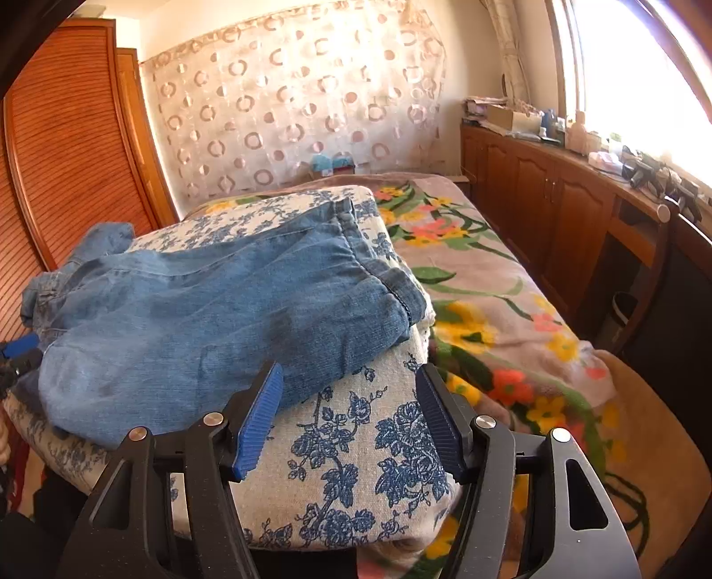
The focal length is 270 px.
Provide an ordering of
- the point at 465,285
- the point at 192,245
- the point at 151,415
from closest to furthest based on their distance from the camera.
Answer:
1. the point at 151,415
2. the point at 192,245
3. the point at 465,285

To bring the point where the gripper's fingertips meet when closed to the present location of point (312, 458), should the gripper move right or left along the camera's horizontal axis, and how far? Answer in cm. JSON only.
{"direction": "left", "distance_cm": 2.0}

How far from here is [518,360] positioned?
421 millimetres

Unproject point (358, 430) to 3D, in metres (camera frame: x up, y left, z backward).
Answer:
(-0.074, -0.006, -0.138)

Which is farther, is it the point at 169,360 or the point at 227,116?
the point at 227,116

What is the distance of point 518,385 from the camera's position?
0.38 meters

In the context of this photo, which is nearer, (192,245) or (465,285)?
(192,245)

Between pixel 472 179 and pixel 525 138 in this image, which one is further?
pixel 472 179

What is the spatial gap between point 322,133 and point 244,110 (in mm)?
634

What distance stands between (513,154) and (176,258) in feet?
5.21

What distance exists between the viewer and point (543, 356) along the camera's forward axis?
410mm

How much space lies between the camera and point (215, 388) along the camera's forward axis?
0.465 feet

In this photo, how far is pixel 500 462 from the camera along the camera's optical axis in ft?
0.18

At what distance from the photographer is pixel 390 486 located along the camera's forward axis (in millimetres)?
110

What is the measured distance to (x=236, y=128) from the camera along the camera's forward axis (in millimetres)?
1675

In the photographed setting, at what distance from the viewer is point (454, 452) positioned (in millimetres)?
67

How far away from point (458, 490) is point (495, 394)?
0.34 metres

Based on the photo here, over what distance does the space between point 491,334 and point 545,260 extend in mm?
959

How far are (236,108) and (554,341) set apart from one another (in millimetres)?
2260

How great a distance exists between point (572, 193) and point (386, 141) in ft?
4.56

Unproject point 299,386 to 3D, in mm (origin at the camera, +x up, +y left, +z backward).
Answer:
(-51, 27, -144)

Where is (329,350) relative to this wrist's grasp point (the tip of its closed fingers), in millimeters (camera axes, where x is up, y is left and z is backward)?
(6, 12, -21)

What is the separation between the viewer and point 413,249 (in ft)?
2.53

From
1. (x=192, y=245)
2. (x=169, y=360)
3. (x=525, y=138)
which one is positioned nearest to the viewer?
(x=169, y=360)

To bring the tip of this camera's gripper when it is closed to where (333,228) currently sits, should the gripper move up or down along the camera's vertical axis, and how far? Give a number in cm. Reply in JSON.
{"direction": "up", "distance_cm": 10.1}

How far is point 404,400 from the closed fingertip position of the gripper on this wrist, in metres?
0.04

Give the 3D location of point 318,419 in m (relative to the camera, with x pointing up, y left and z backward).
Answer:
(-0.071, 0.017, -0.145)
